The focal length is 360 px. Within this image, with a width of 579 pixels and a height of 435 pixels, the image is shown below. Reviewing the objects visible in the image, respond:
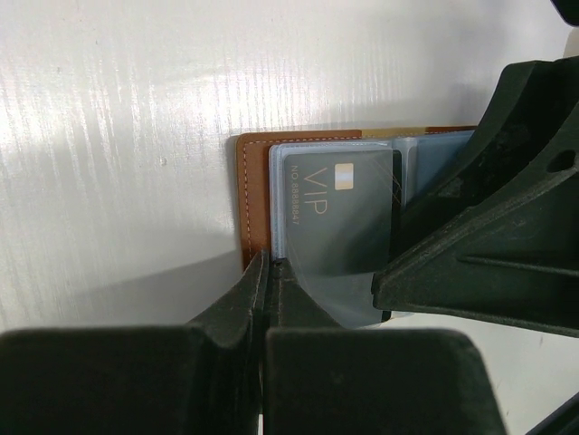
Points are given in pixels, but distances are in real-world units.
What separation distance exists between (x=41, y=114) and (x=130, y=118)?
0.085ft

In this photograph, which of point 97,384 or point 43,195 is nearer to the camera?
point 97,384

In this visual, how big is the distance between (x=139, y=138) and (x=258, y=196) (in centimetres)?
4.8

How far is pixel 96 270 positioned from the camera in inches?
4.85

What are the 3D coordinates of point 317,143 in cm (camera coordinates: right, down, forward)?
(1.1, -3.3, 14.8)

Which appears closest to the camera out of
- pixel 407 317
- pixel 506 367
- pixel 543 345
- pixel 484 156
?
pixel 484 156

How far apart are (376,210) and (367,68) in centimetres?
6.9

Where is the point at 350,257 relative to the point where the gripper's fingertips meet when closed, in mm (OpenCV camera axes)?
(33, -3, 10)

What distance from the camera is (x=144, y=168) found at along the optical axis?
4.97 inches

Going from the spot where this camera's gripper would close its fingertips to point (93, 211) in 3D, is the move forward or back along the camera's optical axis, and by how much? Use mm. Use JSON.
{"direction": "back", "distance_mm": 29}

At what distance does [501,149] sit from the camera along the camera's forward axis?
0.519 feet

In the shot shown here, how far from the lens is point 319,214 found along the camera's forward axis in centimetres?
14.8

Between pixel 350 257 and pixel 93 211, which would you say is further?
pixel 350 257

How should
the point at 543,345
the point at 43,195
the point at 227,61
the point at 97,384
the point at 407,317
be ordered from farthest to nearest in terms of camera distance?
the point at 543,345
the point at 407,317
the point at 227,61
the point at 43,195
the point at 97,384

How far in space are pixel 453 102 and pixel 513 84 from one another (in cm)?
4.3

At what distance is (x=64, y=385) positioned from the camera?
3.0 centimetres

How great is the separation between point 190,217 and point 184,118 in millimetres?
37

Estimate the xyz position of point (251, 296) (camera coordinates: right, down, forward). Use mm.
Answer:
(-11, 21, 99)

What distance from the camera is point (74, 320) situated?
0.122 metres

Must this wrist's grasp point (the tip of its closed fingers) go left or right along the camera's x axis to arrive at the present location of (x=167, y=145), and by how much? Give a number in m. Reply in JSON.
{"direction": "left", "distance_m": 0.039}

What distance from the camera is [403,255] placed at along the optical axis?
137 millimetres

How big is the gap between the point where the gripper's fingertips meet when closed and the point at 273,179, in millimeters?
36

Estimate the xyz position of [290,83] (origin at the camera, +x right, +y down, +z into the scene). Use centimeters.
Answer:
(0.0, -5.8, 15.0)

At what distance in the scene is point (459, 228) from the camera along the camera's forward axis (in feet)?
0.421

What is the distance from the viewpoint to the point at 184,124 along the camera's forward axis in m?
0.131

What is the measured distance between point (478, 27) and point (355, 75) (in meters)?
0.096

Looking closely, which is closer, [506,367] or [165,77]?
[165,77]
